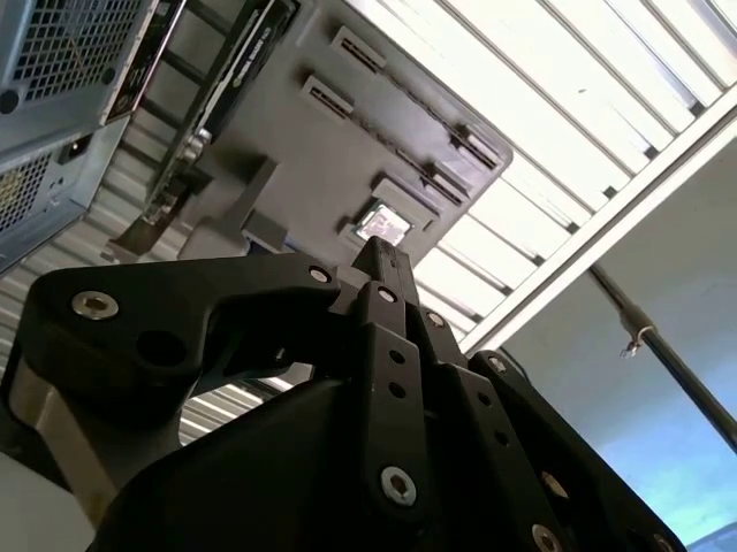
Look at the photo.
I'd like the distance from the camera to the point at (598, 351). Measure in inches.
About 53.3 inches
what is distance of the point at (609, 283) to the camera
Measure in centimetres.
About 62.1 centimetres
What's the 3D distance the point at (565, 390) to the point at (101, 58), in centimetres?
About 154.0 centimetres
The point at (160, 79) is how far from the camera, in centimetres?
About 32.4 centimetres
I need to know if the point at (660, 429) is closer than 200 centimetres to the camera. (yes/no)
Yes
